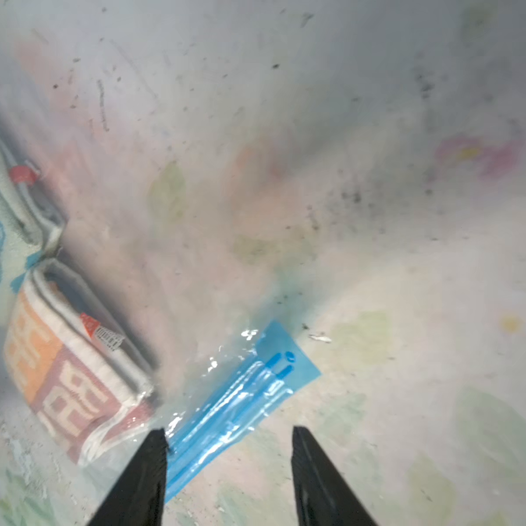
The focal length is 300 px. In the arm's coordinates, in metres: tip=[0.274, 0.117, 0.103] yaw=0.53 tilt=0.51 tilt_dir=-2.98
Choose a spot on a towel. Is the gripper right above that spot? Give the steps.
Towel: at (78, 371)
Spot straight below the gripper: (296, 323)
Gap right in the image ≈ -0.158 m
Gap up in the image ≈ -0.059 m
Image right, in the arm's axes = (cos(yaw), sin(yaw)) = (cos(0.53), sin(0.53)) = (0.863, 0.506)
Image up, in the arm's axes = (-sin(yaw), cos(yaw)) = (-0.506, 0.863)
Move = gap right × image right + gap up × image up = -0.158 × (0.863, 0.506) + (-0.059) × (-0.506, 0.863) = (-0.107, -0.131) m
New position = tip + move = (0.274, 0.117) + (-0.107, -0.131) = (0.167, -0.014) m
Length of the move = √((-0.107)² + (-0.131)²) = 0.169 m
Lined up (within 0.02 m)? 0.169 ≥ 0.02, so no
